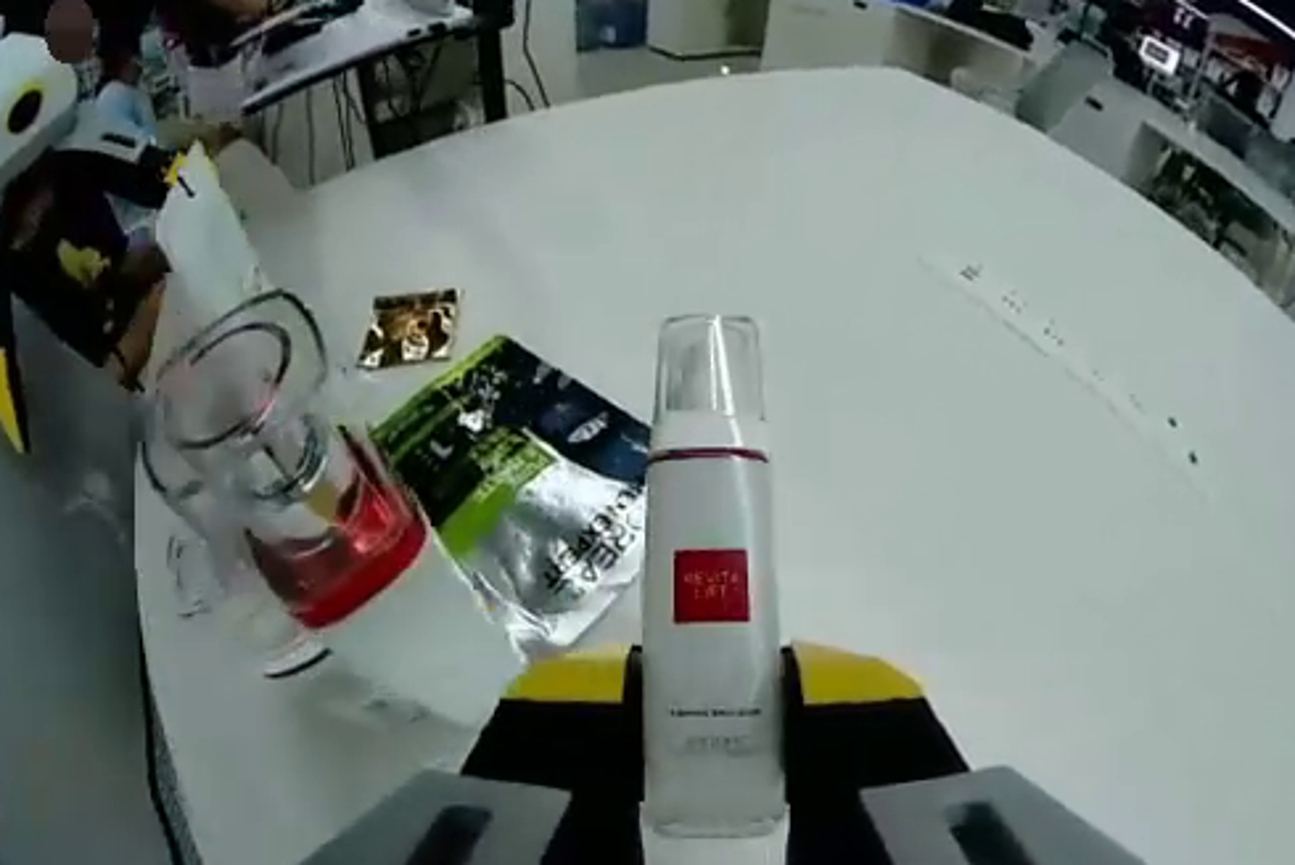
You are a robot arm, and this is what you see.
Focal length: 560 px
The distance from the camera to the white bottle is 0.11 m.
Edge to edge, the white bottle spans 0.03 m.
